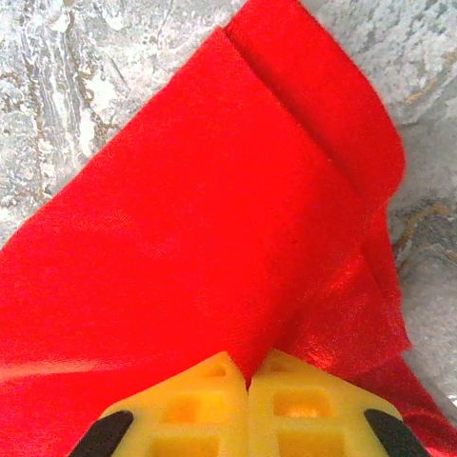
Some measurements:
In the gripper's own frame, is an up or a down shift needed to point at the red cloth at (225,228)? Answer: up
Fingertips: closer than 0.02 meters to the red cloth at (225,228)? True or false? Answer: false
